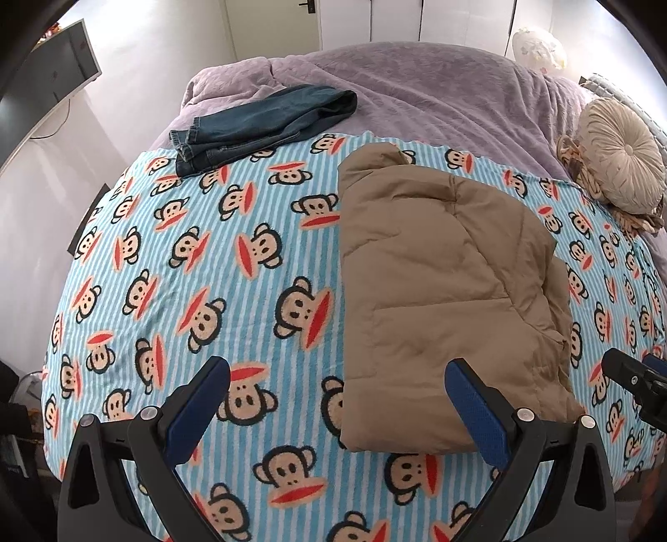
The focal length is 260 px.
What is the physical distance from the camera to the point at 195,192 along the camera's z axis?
0.429m

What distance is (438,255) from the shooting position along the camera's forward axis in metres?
0.227

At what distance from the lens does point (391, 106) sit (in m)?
0.582

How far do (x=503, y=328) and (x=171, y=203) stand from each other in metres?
0.557

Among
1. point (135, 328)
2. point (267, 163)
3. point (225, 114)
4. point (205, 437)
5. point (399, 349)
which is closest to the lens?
point (399, 349)

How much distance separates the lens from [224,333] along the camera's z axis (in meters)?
0.306

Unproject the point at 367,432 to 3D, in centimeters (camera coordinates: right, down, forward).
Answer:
(2.7, 12.5, 19.1)

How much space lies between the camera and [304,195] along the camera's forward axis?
1.342 feet

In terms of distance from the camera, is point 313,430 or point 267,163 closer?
point 313,430

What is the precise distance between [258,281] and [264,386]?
13.9 centimetres

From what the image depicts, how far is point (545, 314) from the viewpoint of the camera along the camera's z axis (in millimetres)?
207

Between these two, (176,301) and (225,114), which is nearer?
(176,301)

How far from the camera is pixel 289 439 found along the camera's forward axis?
0.822ft

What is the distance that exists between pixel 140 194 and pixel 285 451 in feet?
1.869

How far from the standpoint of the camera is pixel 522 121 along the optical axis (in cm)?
53.8

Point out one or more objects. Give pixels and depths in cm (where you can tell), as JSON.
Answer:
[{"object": "monitor", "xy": [63, 71]}, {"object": "round beige cushion", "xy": [621, 163]}, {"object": "tan puffer jacket", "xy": [438, 284], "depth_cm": 21.7}, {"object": "blue striped monkey-print blanket", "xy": [217, 267], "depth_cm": 34.7}, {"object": "lilac bedspread", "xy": [417, 84], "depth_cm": 62.9}]

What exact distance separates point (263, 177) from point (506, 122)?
2.493 ft

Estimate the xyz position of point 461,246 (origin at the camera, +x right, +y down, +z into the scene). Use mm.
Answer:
(122, -37, 227)
